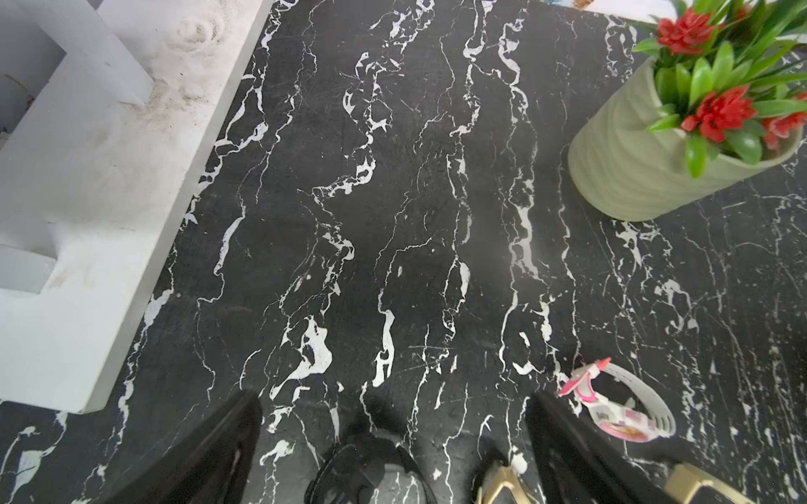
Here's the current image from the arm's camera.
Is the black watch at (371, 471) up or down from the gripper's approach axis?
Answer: down
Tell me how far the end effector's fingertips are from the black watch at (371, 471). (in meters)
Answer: 0.088 m
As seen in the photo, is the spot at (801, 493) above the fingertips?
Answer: no
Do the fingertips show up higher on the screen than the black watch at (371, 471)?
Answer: yes
